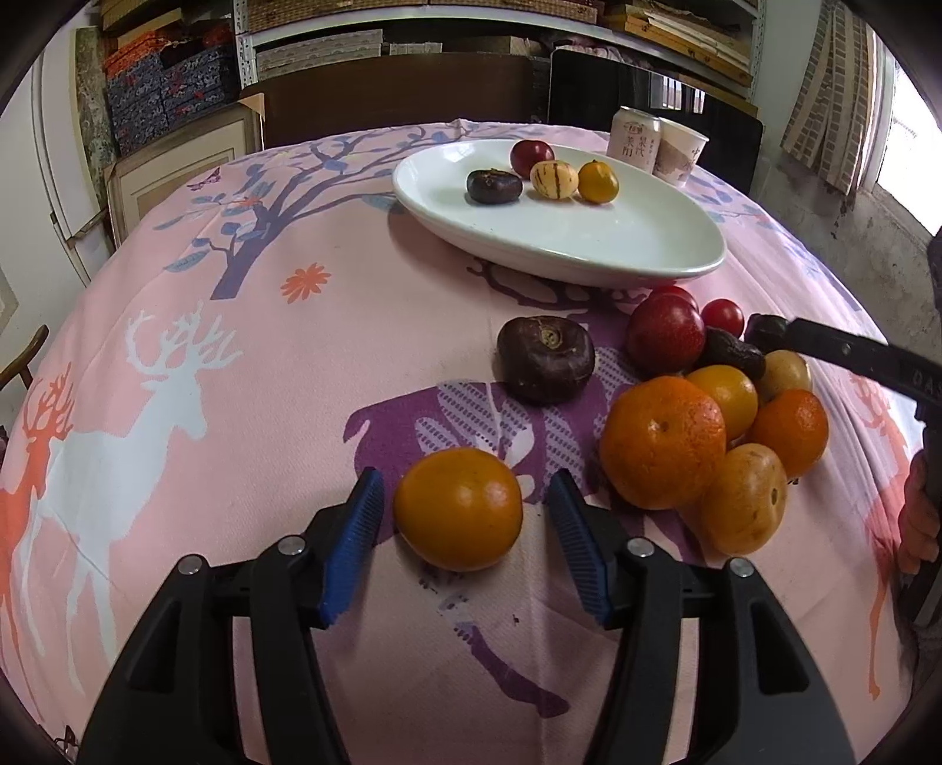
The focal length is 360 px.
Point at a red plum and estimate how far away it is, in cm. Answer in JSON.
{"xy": [531, 156], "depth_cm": 27.3}
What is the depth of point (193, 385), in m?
0.147
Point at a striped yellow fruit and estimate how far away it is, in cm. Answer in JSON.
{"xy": [552, 181], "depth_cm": 24.7}
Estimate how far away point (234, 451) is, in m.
0.128
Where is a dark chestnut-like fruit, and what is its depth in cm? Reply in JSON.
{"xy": [493, 186], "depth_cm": 23.7}
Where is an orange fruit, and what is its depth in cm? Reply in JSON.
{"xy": [458, 509], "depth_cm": 9.1}
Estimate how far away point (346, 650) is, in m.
0.087
